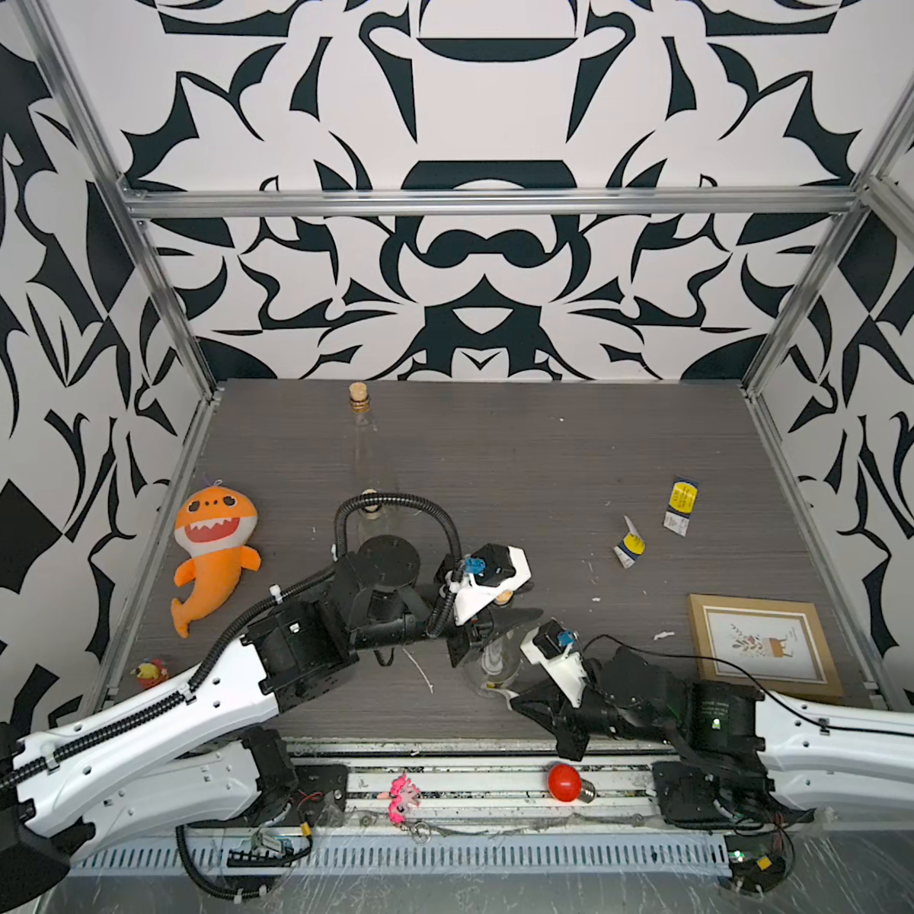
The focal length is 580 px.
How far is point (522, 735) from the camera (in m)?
0.806
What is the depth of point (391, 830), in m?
0.727
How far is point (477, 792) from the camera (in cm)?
77.1
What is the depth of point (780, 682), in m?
0.848
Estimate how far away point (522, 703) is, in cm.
72.2
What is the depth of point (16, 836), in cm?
38.5
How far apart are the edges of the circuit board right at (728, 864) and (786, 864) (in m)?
0.067
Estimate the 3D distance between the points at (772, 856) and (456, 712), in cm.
42.9
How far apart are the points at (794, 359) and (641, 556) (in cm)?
54.0
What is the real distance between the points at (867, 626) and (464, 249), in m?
0.929
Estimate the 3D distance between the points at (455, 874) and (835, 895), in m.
0.459
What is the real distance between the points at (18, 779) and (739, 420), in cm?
123.9
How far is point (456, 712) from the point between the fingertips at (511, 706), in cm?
12.0
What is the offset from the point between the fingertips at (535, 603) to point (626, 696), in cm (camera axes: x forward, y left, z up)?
-5.3, -8.3, -7.8
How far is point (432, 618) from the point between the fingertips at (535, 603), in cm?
13.1
